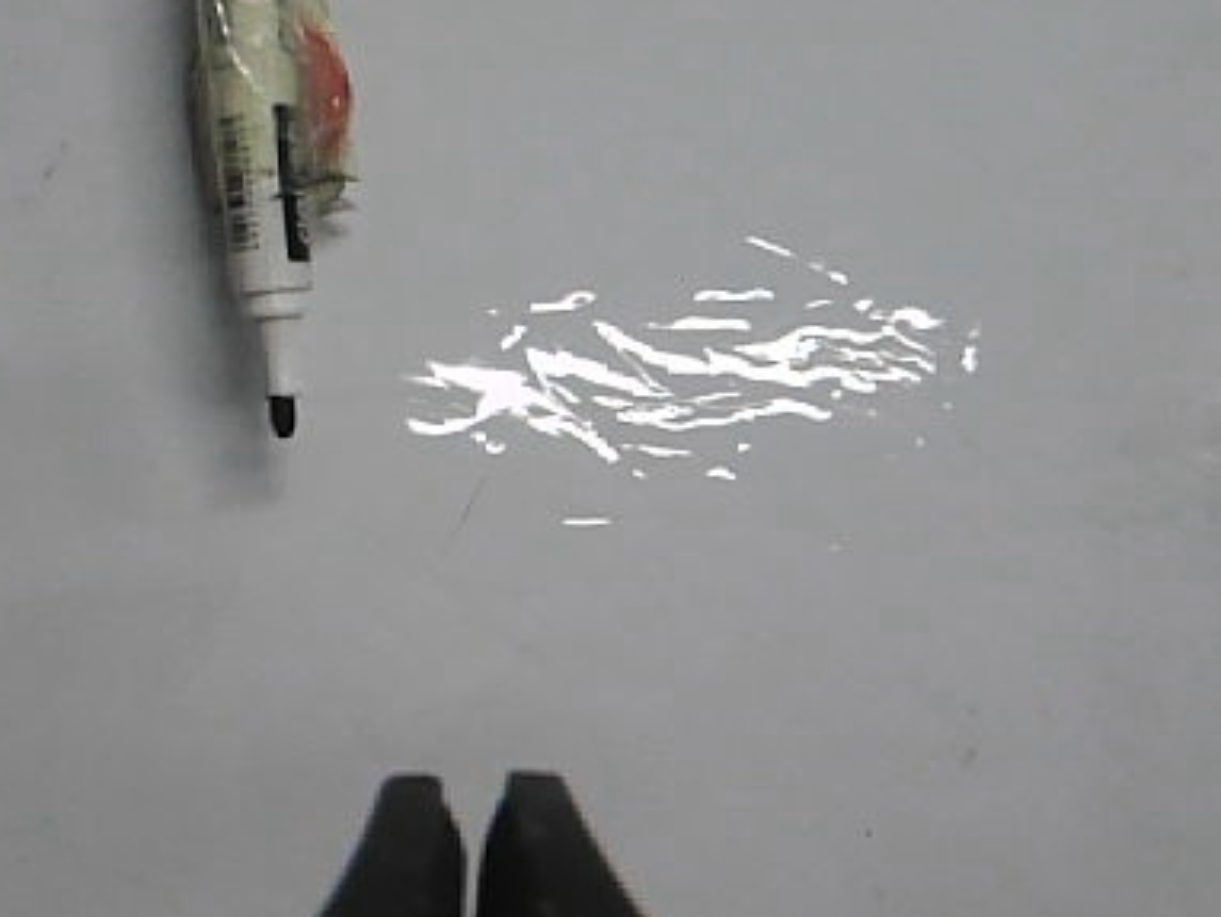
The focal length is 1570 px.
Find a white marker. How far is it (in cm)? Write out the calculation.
Pixel: (238, 17)
Edges: (200, 89), (299, 83)
Size in the image = √((299 - 200)² + (89 - 83)²) = 99 px
True size ≈ 1.7 cm
Depth = focal length · true size / size in the image = 1570 · 1.7 / 99 = 27.0 cm
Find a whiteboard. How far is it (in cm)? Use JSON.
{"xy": [899, 327], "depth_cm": 31.2}
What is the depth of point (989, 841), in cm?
31.7
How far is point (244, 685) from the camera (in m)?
0.30
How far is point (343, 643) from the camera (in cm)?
30.2
